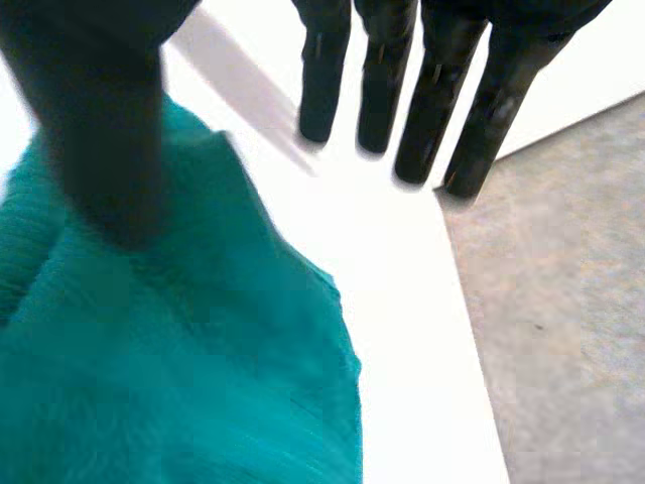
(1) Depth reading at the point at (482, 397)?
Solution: I'd say 56.1 centimetres.
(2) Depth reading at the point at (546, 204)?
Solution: I'd say 70.1 centimetres.
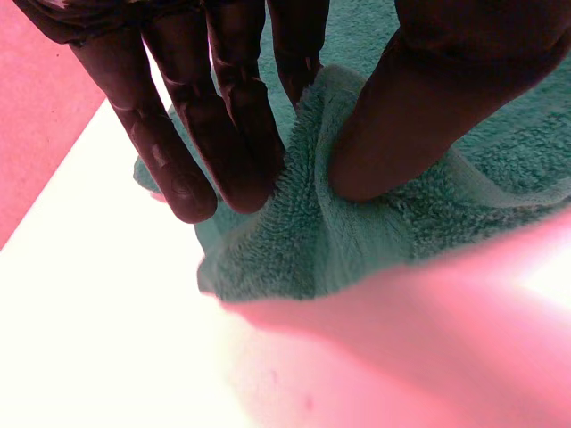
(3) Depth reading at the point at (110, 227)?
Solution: I'd say 38.0 centimetres.
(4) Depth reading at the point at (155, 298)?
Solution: I'd say 28.3 centimetres.
